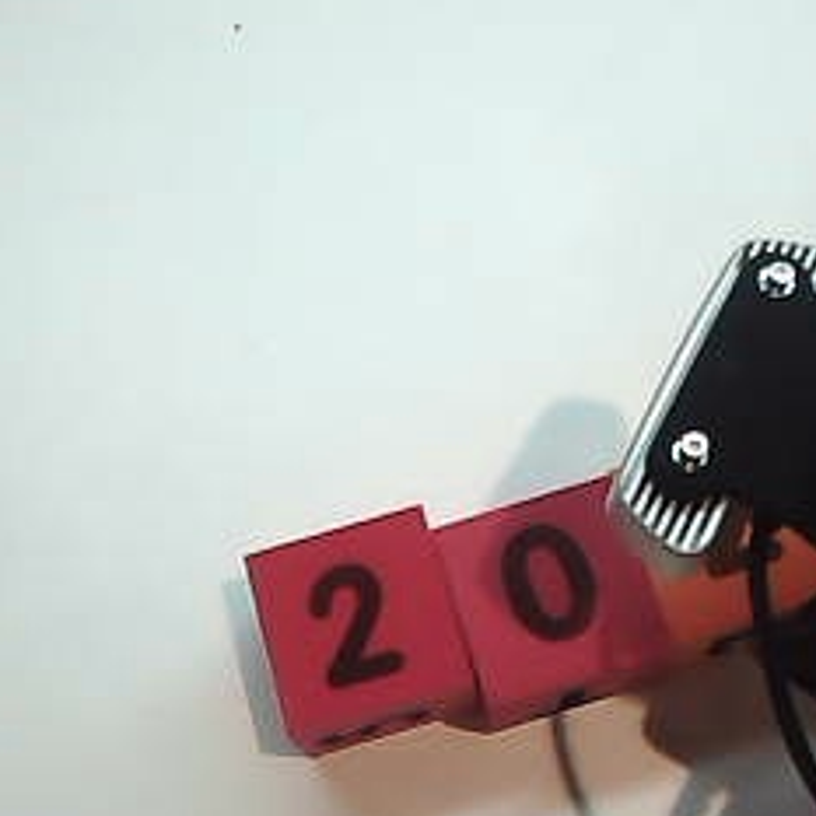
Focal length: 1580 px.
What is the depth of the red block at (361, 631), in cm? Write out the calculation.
True span ~ 5.2 cm
Opposite edges: (336, 535), (387, 728)
Apparent span = sqrt((387 - 336)**2 + (728 - 535)**2) = 200 px
Distance = focal length * true span / apparent span = 1580 * 5.2 / 200 = 41.1 cm
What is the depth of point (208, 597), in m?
0.475
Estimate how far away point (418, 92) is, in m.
0.530
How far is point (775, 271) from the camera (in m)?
0.335
